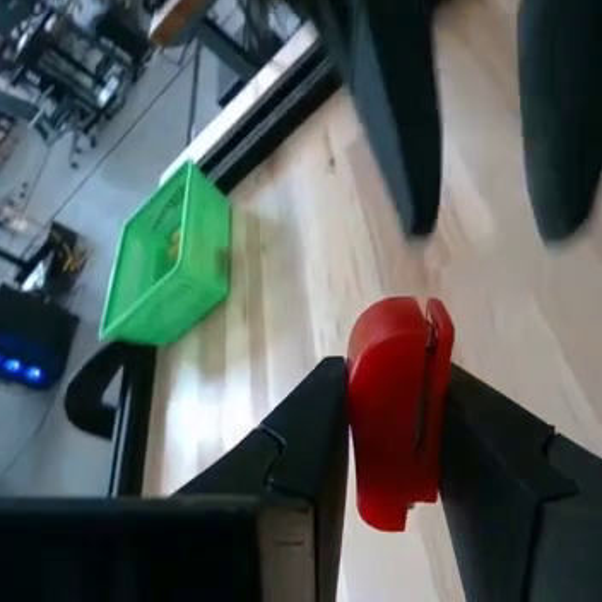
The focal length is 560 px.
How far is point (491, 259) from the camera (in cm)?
28.4
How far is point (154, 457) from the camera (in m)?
0.419
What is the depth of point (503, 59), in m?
0.355
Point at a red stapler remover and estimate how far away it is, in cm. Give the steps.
Pixel: (392, 406)
Opposite edges: (385, 531), (404, 296)
Size in the image = √((404 - 385)² + (531 - 296)²) = 236 px
Real size ≈ 4.2 cm
Distance from the camera = focal length · real size / size in the image = 560 · 4.2 / 236 = 10.0 cm
